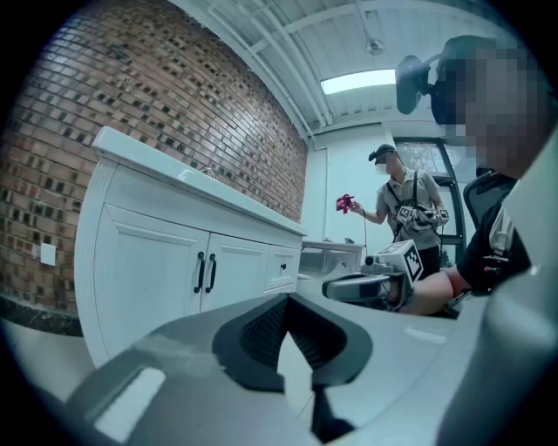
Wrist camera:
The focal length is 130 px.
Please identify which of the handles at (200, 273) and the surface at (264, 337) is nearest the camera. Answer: the surface at (264, 337)
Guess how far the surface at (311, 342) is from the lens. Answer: 6.6 centimetres
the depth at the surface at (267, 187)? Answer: 123.6 centimetres
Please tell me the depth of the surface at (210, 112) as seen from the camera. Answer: 71.8 centimetres
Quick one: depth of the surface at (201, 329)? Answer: 4.6 centimetres
